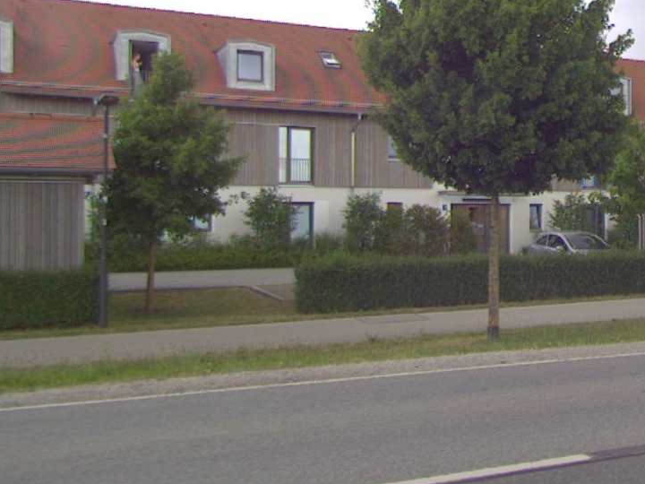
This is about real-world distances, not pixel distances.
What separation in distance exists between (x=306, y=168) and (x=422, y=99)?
903 inches

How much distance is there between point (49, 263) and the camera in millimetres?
18567

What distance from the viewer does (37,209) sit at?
1873 cm

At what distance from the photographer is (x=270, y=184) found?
109 ft

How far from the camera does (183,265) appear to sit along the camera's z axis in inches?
1218

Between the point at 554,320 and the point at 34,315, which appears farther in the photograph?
the point at 34,315

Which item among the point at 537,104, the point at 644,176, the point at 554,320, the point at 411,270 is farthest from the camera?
the point at 644,176

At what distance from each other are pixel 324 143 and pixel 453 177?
22.0 meters

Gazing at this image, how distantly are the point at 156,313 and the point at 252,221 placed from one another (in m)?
12.7

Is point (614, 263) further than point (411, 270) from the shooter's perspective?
Yes

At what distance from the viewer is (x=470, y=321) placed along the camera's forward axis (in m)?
16.6

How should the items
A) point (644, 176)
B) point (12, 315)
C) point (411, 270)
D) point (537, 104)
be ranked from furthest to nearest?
point (644, 176) > point (411, 270) > point (12, 315) > point (537, 104)

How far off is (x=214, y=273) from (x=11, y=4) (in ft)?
51.1

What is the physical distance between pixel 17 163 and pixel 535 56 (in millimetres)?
10371

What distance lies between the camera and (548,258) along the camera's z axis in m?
21.0

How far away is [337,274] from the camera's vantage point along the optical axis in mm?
19607

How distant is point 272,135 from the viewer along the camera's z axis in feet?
116

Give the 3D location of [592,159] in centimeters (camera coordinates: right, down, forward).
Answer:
(425, -126, 1346)

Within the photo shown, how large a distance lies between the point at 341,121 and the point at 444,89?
23440mm

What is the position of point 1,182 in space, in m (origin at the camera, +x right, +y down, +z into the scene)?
(-5.92, -1.12, 18.57)

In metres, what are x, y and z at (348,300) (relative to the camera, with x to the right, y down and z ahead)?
(0.62, 1.23, 19.77)

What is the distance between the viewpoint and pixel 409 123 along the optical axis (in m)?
13.6

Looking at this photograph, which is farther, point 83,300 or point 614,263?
point 614,263
